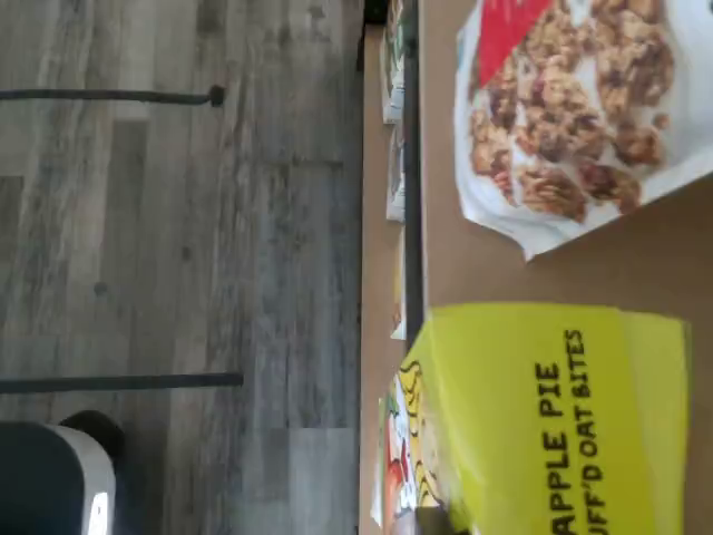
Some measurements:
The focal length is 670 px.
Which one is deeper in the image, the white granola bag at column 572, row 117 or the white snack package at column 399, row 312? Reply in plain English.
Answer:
Of the white snack package at column 399, row 312 and the white granola bag at column 572, row 117, the more distant from the viewpoint is the white snack package.
